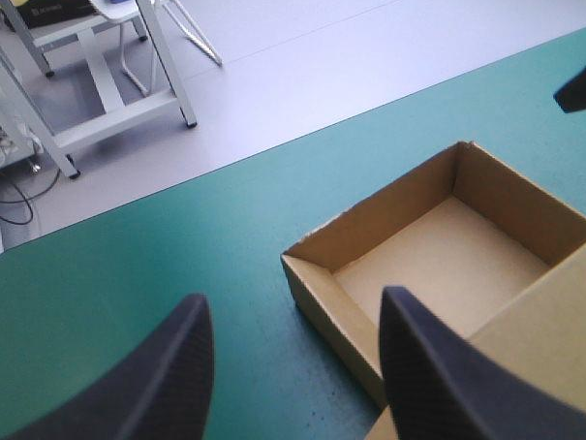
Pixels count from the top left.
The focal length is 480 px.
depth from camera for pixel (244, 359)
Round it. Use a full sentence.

In camera coordinates, pixel (244, 359) has a depth of 0.6 metres.

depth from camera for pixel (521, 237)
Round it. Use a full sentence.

The z-distance from the camera to pixel (521, 237) is 0.6 metres.

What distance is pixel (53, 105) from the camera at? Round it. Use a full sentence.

From where the picture was taken, pixel (53, 105) is about 2.3 metres away.

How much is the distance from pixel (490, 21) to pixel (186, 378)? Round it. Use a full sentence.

The distance separating pixel (490, 21) and pixel (186, 378) is roughly 2.5 metres.

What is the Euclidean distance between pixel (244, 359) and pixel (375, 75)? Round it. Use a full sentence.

Measured point to point, pixel (244, 359) and pixel (375, 75) are 1.7 metres apart.

